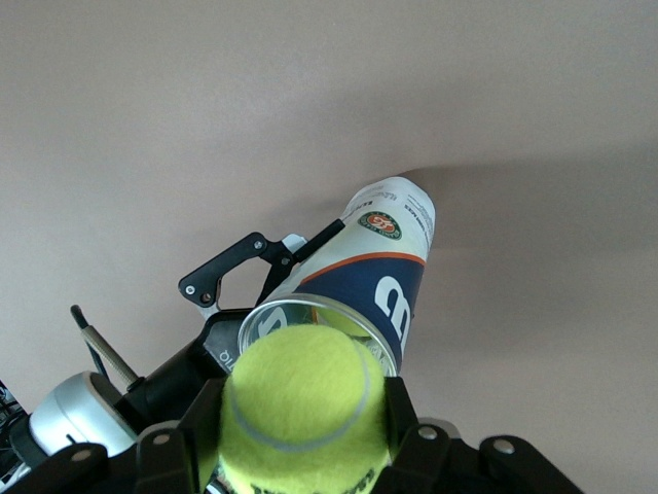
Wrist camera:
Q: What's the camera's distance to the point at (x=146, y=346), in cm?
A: About 65.9 cm
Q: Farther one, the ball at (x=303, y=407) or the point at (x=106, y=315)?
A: The point at (x=106, y=315)
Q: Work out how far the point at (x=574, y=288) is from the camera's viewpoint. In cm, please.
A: About 32.6 cm
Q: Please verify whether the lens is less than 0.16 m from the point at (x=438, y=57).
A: No
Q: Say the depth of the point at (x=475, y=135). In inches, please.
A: About 11.9 in
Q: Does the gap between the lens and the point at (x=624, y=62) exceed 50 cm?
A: No
